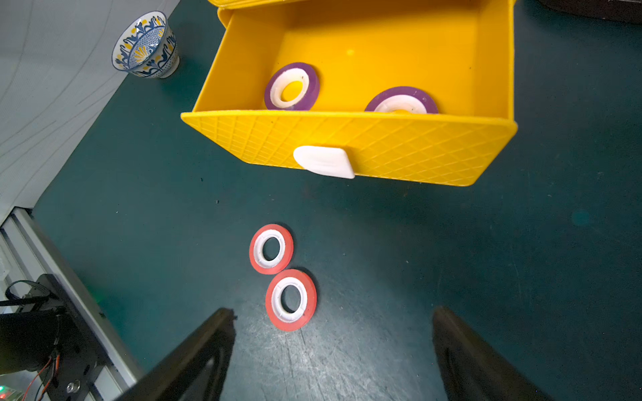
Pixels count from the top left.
[INFO] the red rolls span across: 5 centimetres
[INFO] the blue-patterned bowl/the red rolls farther from lens: the blue-patterned bowl
